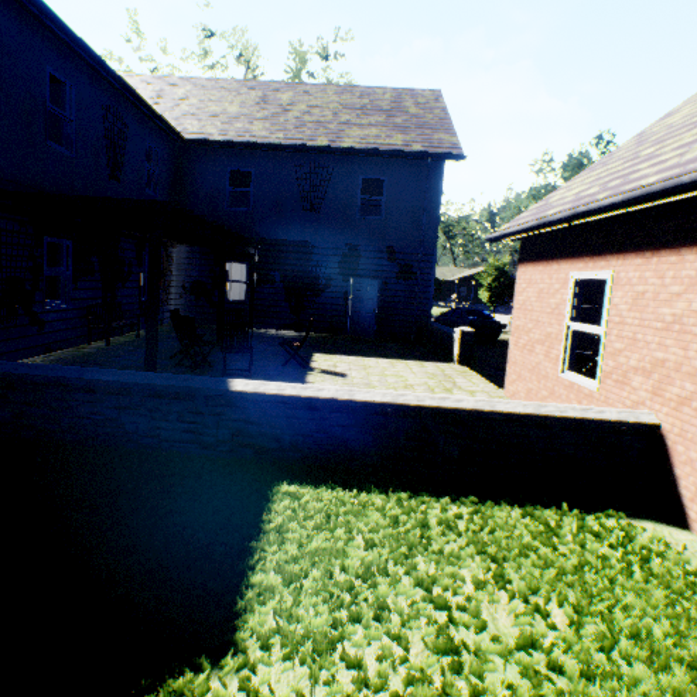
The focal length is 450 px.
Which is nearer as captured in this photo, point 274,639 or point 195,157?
point 274,639

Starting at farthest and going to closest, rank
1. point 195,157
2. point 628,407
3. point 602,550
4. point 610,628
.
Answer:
point 195,157
point 628,407
point 602,550
point 610,628

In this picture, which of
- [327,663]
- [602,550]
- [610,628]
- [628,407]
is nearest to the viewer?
[327,663]

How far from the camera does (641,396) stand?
5453 millimetres

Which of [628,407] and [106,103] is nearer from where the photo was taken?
[628,407]

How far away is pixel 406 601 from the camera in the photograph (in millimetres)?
3109

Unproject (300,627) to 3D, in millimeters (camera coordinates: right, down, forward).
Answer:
(-300, 1653, 2799)

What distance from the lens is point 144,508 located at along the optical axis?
150 inches

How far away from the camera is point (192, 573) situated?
3.06 metres

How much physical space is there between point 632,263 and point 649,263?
296 millimetres

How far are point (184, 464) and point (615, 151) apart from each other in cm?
947

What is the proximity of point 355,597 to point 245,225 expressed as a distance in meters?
15.6

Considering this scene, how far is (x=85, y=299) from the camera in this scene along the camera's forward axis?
10908 millimetres

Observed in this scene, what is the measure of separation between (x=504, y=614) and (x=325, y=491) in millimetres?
1891

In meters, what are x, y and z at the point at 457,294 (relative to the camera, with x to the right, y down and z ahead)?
(17.08, -8.81, 73.30)

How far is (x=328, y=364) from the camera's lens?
11.2m

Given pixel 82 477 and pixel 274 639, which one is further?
pixel 82 477

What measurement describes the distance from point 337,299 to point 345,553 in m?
14.3

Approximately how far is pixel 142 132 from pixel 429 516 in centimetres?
1398

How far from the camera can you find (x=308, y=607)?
2.94 metres

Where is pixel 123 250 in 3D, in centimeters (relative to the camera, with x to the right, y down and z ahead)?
(-661, -288, 1263)

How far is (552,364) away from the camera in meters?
7.54

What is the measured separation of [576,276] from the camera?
272 inches
